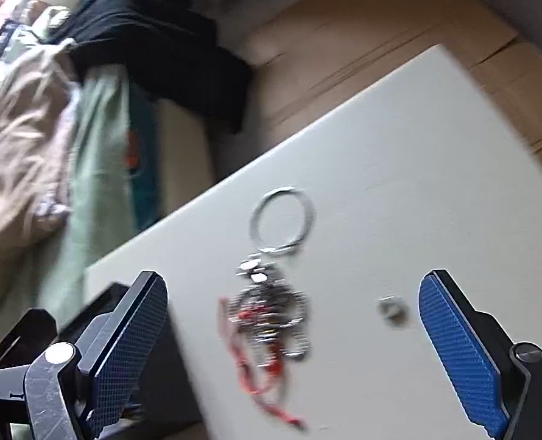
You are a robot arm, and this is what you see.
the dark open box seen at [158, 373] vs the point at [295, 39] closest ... dark open box seen at [158, 373]
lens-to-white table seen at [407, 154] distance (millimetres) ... 236
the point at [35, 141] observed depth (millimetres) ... 618
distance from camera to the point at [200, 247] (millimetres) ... 320
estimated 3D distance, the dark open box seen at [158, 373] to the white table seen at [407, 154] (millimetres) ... 233
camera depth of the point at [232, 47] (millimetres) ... 1278
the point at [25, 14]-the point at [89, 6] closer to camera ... point at [89, 6]
